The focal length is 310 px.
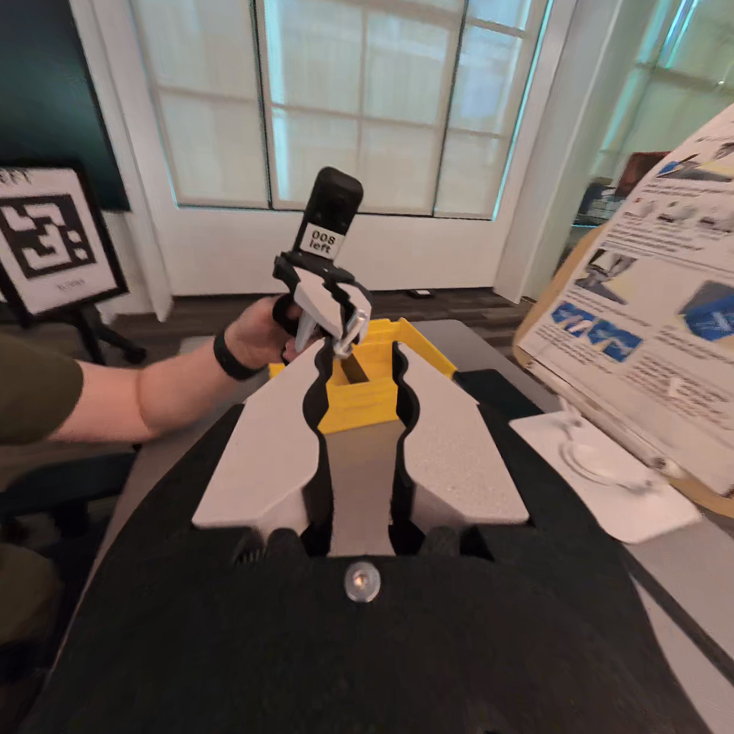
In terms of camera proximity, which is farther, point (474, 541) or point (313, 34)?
point (313, 34)

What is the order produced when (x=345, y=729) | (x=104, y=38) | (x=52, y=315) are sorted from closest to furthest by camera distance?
(x=345, y=729), (x=52, y=315), (x=104, y=38)

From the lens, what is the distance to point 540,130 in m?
2.86

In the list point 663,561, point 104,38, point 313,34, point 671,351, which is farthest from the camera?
point 313,34

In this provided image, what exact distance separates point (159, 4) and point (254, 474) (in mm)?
3169

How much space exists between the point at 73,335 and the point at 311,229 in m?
2.65

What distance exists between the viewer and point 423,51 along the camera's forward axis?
239.4cm

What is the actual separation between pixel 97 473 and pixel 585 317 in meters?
0.82

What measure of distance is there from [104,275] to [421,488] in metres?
1.01

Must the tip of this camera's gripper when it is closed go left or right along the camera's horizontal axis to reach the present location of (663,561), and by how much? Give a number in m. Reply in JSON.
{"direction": "right", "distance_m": 0.360}

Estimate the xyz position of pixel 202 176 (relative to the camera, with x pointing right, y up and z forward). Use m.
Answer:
(-1.283, 1.485, 2.395)

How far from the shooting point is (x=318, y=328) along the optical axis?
0.28 m

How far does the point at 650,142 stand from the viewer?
328.5 centimetres

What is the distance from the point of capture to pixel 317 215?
295 mm

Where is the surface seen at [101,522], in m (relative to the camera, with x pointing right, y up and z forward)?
(-0.450, -0.264, 0.523)

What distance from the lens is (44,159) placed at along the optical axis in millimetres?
615

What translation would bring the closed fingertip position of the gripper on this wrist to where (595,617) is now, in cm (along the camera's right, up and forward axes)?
(3.8, -5.4, -10.3)

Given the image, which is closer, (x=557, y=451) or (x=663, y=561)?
(x=663, y=561)

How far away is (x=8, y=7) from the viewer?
84.7 cm

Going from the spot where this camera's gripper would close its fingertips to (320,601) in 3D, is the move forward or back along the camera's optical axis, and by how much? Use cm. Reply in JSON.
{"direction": "back", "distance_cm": 10.4}

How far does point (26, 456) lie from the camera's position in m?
1.25

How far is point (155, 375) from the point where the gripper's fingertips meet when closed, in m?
0.39

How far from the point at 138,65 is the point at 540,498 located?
310.5cm

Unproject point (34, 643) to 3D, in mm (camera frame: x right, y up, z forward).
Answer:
(-351, -293, 326)

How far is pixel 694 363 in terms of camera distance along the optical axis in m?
0.32

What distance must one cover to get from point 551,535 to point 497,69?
3750mm

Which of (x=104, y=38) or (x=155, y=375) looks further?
(x=104, y=38)
